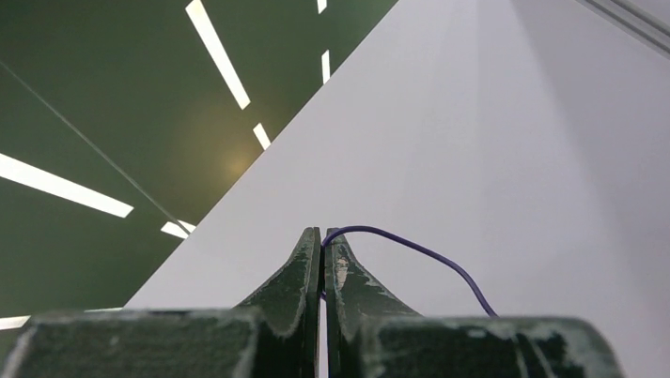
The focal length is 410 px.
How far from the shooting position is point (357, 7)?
3.033 m

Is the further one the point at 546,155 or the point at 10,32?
the point at 10,32

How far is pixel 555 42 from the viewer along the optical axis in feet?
2.440

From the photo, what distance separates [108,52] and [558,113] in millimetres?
1656

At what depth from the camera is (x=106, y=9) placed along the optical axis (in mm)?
1513

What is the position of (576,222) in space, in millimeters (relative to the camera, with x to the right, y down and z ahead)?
(402, 56, 678)

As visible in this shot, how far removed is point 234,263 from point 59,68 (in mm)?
1336

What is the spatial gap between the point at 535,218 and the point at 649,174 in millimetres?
213

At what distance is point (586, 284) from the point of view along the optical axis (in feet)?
2.157

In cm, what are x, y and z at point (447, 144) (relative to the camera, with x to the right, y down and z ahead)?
(19.7, -7.8, 71.1)

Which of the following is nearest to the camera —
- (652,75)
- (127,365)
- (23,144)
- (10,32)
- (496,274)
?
(127,365)

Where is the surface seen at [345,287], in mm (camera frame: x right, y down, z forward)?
(2, 22, 90)

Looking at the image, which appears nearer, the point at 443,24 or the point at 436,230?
the point at 436,230

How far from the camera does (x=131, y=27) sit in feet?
5.372

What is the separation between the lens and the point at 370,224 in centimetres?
68.6

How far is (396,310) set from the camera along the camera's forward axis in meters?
0.076

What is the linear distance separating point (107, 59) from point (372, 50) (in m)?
1.370

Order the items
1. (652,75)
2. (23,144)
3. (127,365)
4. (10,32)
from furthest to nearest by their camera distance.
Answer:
(23,144) → (10,32) → (652,75) → (127,365)

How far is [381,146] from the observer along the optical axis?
28.09 inches

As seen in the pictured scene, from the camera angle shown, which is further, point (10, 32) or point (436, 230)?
point (10, 32)

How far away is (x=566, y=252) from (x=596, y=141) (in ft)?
0.674

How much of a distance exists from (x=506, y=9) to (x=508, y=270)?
484 mm

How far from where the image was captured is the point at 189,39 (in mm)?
1921
